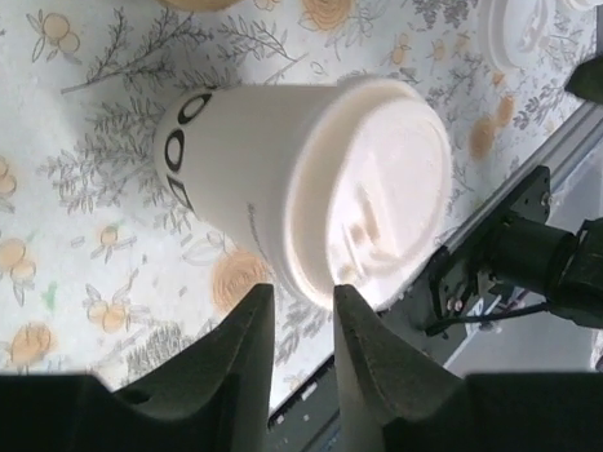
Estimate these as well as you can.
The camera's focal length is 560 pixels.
width of the cup at <309, 165>? 0.077 m.
What size is the cup at <309, 165> along its longest edge? 0.123 m.
